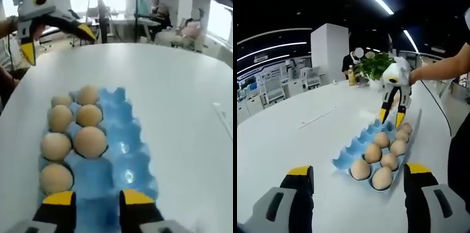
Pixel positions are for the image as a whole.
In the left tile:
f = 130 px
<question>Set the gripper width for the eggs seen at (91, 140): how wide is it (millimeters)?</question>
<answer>The eggs seen at (91, 140): about 40 mm.</answer>
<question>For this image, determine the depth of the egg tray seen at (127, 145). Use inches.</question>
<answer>Around 7.0 in.</answer>
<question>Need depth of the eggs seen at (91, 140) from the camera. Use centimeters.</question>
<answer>It's 14.9 cm away.</answer>
